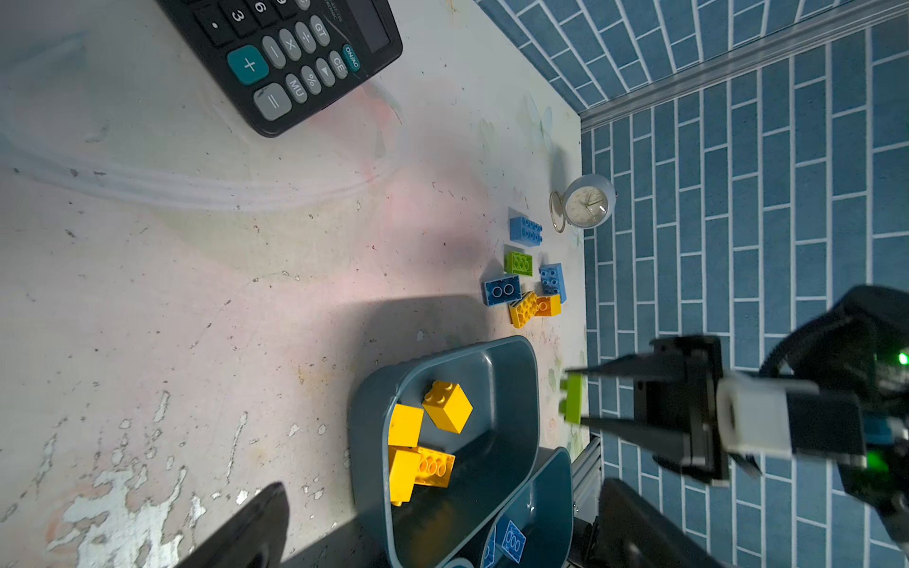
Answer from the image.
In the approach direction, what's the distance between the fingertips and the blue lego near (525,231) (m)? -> 0.415 m
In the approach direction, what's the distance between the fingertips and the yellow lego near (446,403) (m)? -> 0.187 m
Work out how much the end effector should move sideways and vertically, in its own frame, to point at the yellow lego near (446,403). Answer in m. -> Right by 0.006 m / down by 0.138 m
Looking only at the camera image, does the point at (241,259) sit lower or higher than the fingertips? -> Higher
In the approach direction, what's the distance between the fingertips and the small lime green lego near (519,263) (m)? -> 0.399 m
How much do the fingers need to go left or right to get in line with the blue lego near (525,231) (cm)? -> Right by 13.0 cm
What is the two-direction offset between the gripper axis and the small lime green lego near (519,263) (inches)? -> Right by 4.7 in / down by 2.9 in
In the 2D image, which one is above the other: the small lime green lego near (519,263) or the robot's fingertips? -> The small lime green lego near (519,263)
